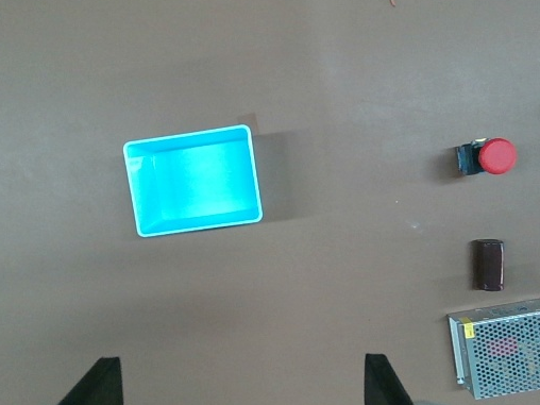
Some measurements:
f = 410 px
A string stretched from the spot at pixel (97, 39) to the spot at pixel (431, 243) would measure 0.496 m.
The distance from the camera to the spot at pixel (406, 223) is 0.523 m.
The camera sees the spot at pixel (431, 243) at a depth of 0.523 m.
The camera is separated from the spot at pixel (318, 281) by 0.533 m.
